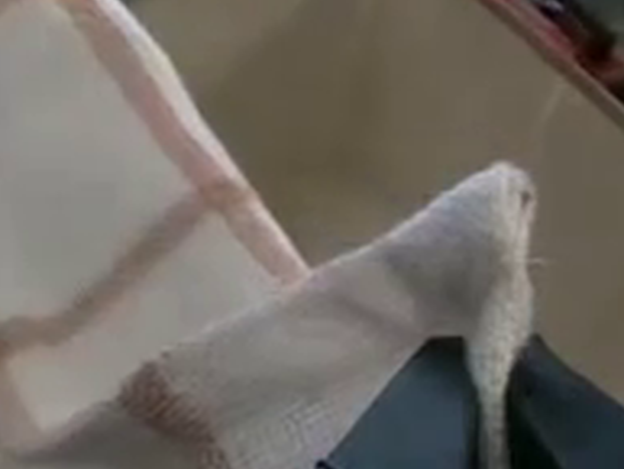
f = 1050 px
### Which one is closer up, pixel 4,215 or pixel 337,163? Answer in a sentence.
Measured from the camera, the closer of pixel 4,215 and pixel 337,163 is pixel 4,215.

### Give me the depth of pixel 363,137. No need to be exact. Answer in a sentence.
Relative to the camera, pixel 363,137 sits at a depth of 67cm.

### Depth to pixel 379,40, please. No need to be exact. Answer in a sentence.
The z-distance from the camera to pixel 379,40 is 63cm.

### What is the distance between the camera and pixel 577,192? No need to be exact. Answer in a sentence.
The image puts pixel 577,192 at a depth of 57cm.

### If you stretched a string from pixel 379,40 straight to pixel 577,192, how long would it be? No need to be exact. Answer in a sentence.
The direct distance between pixel 379,40 and pixel 577,192 works out to 15cm.

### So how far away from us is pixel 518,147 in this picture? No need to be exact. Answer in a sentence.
Pixel 518,147 is at a depth of 59cm.

